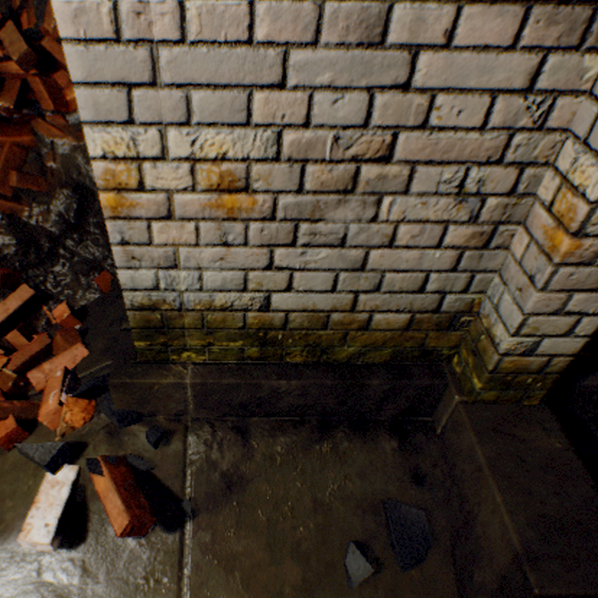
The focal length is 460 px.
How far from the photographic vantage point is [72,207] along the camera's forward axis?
8.55 feet

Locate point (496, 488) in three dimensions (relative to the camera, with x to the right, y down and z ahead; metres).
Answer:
(0.64, 0.63, 1.54)

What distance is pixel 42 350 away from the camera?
2.31 meters

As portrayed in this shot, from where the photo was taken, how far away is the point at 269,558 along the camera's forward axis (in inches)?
66.2

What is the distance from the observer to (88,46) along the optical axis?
113 cm

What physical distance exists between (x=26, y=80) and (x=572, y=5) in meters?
2.70

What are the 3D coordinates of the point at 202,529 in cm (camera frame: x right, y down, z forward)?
(-38, 92, 170)

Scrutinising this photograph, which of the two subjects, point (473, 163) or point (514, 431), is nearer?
point (473, 163)

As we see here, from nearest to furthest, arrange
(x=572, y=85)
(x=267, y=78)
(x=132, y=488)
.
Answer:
(x=267, y=78), (x=572, y=85), (x=132, y=488)

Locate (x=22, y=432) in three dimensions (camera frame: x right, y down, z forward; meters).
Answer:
(-1.25, 0.60, 1.90)

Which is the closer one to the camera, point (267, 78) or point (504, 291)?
point (267, 78)

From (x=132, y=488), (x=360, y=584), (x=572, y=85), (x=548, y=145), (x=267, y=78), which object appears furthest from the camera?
(x=360, y=584)

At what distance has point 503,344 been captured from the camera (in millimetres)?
1623

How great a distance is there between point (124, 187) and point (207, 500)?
3.97 feet

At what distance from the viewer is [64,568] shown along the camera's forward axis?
1.56 meters

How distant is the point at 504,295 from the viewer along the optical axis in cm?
164

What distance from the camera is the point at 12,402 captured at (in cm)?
195

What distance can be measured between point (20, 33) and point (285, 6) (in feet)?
7.61

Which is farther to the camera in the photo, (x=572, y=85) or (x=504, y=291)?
(x=504, y=291)

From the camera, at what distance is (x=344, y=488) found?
6.02ft

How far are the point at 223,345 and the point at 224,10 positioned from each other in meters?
1.08

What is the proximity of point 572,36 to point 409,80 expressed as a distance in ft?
1.22

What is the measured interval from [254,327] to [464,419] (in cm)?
85
